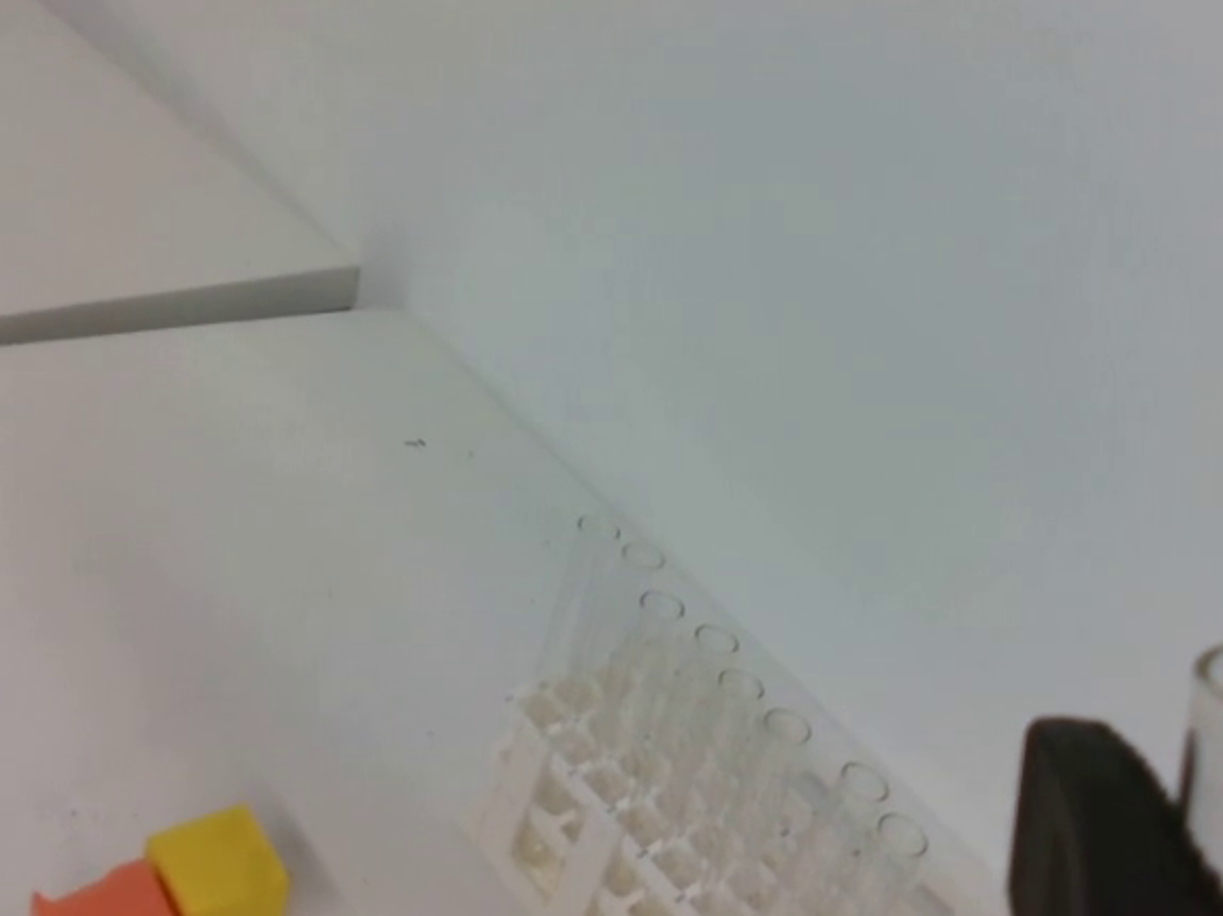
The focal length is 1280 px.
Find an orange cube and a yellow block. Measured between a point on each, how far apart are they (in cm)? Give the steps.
Orange cube: at (120, 912), depth ≈ 39.4 cm
Yellow block: at (224, 876), depth ≈ 41.8 cm
Gap in the image plane ≈ 2.4 cm
Depth gap = 41.8 − 39.4 = 2.4 cm
Straight-line distance = √(gap in the image plane² + depth gap²) = √(2.4² + 2.4²) = 3.4 cm
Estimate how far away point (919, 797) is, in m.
0.60
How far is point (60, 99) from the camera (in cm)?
87.2
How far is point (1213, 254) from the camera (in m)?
0.46
